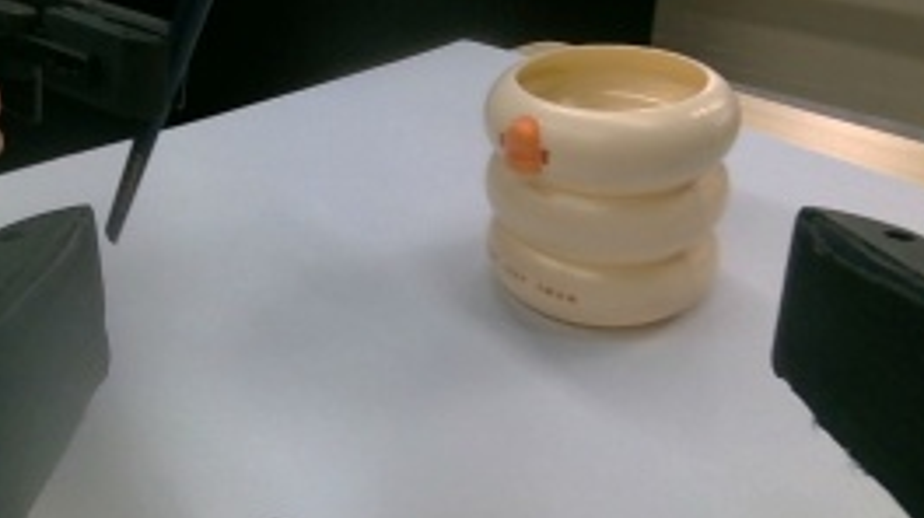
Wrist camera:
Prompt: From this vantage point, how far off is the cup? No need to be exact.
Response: 28 centimeters

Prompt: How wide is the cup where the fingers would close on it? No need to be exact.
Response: 10 centimeters

